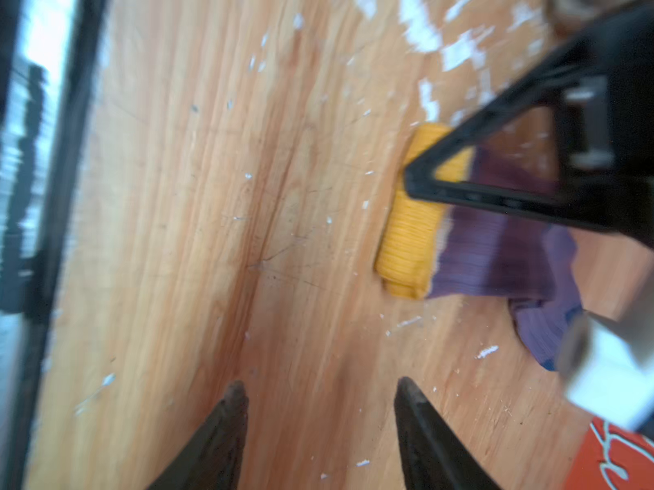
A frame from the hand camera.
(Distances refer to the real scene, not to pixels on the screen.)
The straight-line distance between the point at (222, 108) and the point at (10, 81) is 58 mm.
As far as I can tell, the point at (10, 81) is 78 mm from the camera.
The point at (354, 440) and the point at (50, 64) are 232 mm apart.
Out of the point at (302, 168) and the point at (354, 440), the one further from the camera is the point at (354, 440).
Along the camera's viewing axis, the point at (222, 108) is 102 mm out.
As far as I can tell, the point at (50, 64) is 80 mm from the camera.
